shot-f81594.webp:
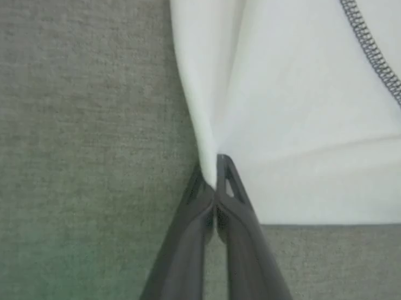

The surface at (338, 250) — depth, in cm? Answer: roughly 14.2 centimetres
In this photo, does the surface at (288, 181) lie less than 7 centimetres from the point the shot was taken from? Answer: no
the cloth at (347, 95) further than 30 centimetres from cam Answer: no
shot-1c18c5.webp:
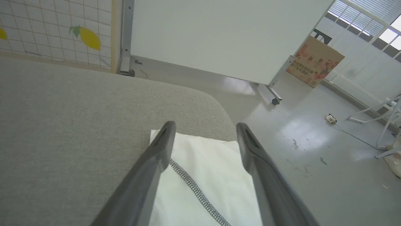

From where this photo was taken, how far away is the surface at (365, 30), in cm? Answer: roughly 204.1 centimetres
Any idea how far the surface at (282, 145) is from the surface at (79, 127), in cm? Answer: roughly 104.5 centimetres
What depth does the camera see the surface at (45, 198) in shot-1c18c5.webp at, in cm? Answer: roughly 14.1 centimetres
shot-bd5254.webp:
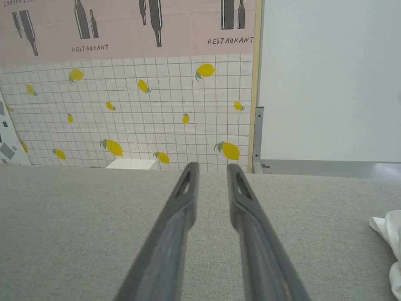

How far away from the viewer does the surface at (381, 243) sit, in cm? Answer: roughly 26.1 centimetres
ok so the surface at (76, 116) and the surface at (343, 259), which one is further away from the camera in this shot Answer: the surface at (76, 116)
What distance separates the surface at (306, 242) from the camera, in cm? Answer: roughly 26.5 centimetres
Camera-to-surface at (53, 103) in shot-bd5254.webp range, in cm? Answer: roughly 102.4 centimetres
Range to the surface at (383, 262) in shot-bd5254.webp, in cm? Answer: roughly 23.5 centimetres
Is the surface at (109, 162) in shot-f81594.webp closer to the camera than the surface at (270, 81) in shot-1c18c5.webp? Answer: yes
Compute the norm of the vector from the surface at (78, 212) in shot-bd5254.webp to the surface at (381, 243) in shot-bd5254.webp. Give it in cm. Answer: roughly 45.2 centimetres
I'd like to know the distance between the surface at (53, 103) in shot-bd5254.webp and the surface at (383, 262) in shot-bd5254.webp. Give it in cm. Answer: roughly 130.0 centimetres
